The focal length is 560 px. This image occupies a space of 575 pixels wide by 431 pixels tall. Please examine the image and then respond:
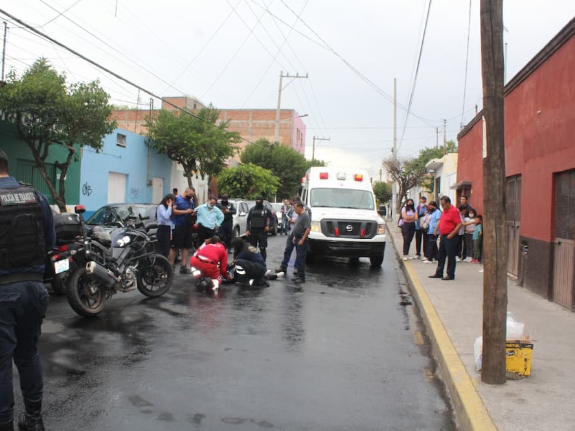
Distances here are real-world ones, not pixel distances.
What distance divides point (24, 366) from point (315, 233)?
1070 cm

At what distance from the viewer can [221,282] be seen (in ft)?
36.6

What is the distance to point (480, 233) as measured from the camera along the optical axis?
15.1m

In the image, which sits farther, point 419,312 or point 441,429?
point 419,312

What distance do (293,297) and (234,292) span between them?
1126mm

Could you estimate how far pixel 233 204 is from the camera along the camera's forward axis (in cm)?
1984

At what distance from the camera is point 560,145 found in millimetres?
9153

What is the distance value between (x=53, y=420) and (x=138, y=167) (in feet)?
75.9

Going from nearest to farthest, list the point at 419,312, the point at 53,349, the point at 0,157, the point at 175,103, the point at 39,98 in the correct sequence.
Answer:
the point at 0,157 → the point at 53,349 → the point at 419,312 → the point at 39,98 → the point at 175,103

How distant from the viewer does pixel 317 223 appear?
564 inches

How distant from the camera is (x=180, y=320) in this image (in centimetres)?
772

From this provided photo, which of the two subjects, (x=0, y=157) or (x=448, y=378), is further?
(x=448, y=378)

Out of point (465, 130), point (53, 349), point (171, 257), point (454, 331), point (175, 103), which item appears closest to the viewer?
point (53, 349)

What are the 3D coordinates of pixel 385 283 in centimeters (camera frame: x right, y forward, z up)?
(214, 1230, -150)

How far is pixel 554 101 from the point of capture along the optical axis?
9577 mm

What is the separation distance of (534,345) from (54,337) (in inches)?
220

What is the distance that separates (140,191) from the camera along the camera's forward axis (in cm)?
2665

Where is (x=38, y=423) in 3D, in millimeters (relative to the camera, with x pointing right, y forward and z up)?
(-1745, 3878, -1459)

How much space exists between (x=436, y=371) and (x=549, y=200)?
5.06 meters

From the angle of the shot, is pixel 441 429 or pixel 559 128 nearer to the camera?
pixel 441 429

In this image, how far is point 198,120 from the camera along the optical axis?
93.4ft

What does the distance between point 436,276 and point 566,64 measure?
5.16 meters

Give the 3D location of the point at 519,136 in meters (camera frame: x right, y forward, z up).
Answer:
(4.88, 11.89, 1.67)
